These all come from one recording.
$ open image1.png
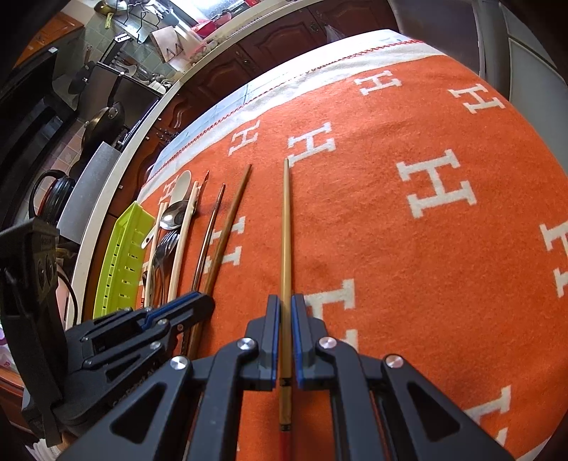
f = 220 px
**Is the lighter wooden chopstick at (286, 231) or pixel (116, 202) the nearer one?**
the lighter wooden chopstick at (286, 231)

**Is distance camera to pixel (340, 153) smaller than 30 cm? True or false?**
true

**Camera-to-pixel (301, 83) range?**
23.8 cm

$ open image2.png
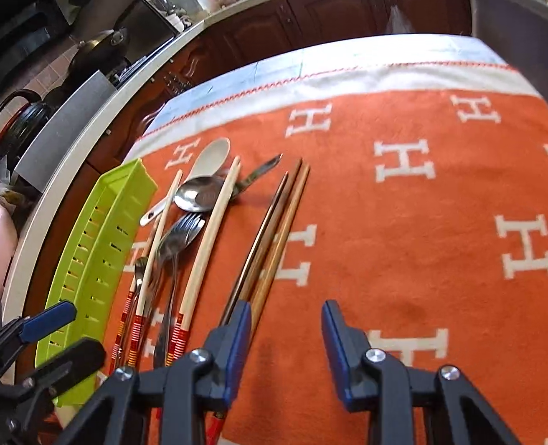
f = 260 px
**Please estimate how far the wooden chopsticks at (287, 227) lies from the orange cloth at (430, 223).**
9.9 cm

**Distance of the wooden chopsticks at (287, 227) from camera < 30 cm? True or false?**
true

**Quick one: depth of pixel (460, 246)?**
12.5 cm

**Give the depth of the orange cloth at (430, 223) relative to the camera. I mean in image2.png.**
14.1 cm

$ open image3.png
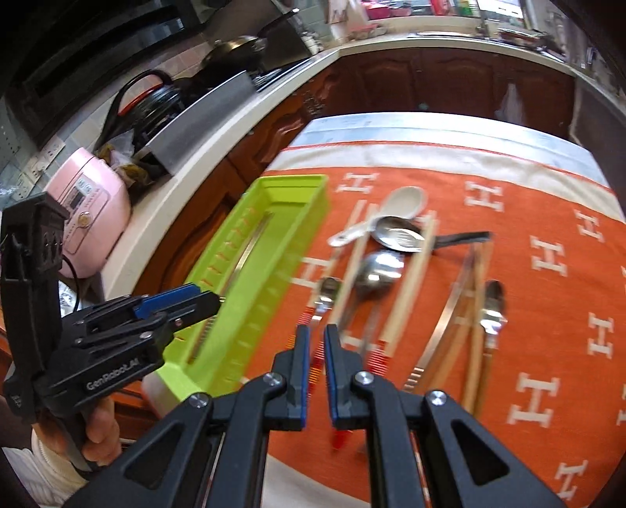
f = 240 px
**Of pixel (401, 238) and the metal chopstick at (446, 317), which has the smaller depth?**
the metal chopstick at (446, 317)

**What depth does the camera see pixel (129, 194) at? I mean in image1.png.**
51.2 cm

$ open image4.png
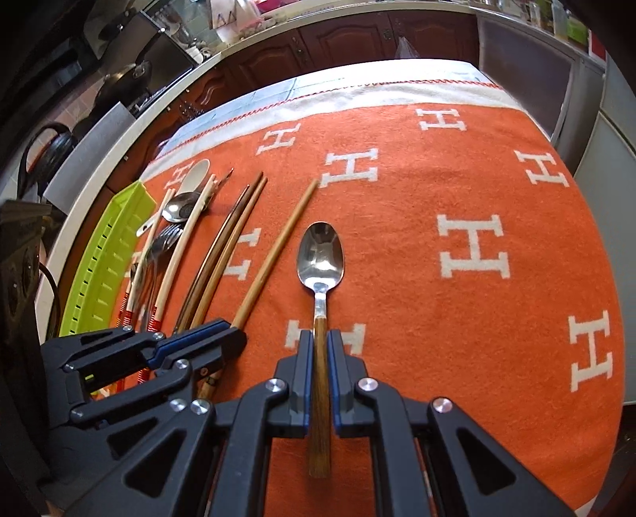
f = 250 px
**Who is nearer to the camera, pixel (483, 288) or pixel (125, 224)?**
pixel (483, 288)

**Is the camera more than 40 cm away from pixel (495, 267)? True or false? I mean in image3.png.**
false

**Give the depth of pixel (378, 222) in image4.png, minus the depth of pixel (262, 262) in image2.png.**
-2.4 cm

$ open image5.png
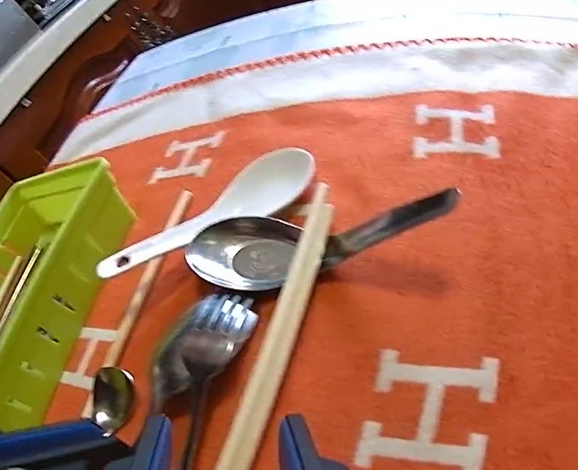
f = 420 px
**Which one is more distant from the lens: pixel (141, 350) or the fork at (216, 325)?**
pixel (141, 350)

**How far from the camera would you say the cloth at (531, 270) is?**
15.0 cm

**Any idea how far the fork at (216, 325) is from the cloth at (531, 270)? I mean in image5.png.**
13.2 cm

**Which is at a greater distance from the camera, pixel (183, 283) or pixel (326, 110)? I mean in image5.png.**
pixel (326, 110)

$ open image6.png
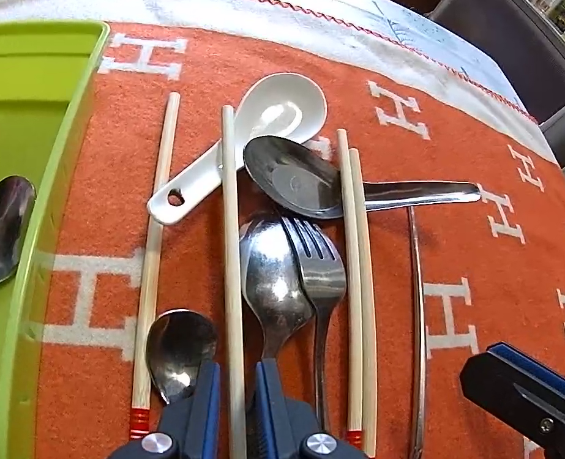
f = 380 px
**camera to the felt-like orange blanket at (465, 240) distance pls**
21.8 cm

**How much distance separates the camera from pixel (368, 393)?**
13.8 cm

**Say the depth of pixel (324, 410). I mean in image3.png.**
18.1 cm

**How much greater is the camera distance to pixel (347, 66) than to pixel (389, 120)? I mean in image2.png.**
8.6 cm

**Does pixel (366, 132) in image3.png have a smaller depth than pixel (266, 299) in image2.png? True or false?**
false

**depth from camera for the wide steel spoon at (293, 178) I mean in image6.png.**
17.0 cm

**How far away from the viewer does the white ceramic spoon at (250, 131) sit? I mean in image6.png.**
17.5 cm

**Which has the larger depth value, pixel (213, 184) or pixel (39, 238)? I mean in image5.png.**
pixel (39, 238)

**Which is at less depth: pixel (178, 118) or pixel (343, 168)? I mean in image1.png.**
pixel (343, 168)

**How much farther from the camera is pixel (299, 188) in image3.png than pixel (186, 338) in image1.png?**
14.9 cm

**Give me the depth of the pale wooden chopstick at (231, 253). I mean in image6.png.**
13.6 cm

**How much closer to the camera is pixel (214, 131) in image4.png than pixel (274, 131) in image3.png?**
22.2 cm

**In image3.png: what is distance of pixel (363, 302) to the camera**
22.1 cm

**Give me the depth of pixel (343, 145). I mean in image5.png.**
23.1 cm

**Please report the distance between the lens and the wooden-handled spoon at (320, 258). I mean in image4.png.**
14.9 cm

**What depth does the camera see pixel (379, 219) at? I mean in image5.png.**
16.1 cm

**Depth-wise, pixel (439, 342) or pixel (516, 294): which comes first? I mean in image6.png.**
pixel (439, 342)

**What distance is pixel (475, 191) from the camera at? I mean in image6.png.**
18.0 cm

